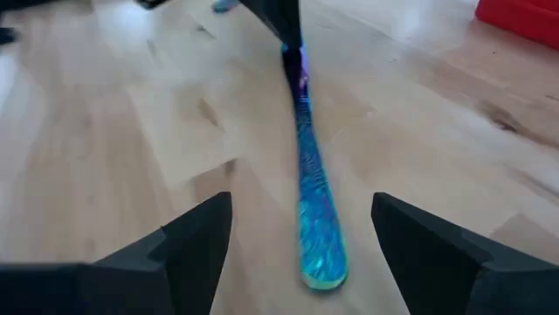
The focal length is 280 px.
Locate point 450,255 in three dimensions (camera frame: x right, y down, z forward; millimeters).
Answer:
(41, 23, 67)

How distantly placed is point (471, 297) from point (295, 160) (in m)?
0.104

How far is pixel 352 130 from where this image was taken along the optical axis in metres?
0.169

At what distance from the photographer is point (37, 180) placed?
155mm

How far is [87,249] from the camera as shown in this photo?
0.411 ft

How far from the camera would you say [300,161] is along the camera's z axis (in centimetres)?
15.4

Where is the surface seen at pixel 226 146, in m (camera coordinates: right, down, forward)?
(-0.030, -0.005, 0.166)

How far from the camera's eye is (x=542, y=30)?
208mm

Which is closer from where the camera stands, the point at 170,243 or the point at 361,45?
the point at 170,243

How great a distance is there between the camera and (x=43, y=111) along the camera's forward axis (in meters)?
0.201

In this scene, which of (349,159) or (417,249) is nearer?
(417,249)

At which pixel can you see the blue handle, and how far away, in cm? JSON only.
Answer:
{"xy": [316, 229], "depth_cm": 12.3}

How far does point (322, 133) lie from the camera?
0.169 meters

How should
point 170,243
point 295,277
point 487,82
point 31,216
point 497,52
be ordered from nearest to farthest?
point 170,243 → point 295,277 → point 31,216 → point 487,82 → point 497,52

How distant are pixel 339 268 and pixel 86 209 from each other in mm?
124

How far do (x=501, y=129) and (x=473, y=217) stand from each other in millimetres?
70

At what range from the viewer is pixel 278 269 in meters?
0.115
